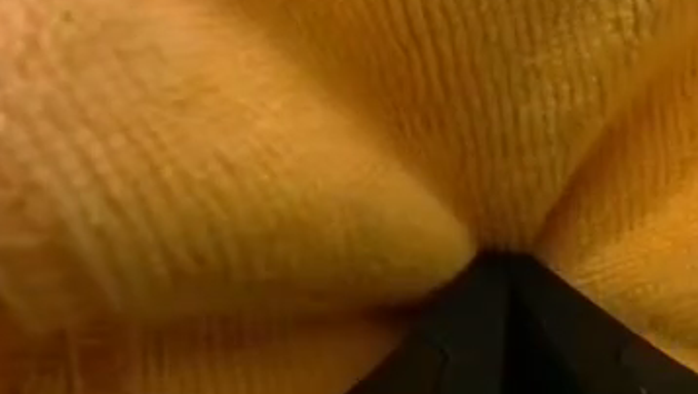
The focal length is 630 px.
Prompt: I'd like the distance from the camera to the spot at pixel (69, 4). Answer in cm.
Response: about 9 centimetres

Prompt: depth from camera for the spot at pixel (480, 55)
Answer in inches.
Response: about 4 inches

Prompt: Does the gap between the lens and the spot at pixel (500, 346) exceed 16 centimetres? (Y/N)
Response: N

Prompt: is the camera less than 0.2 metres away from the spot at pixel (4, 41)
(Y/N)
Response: Y

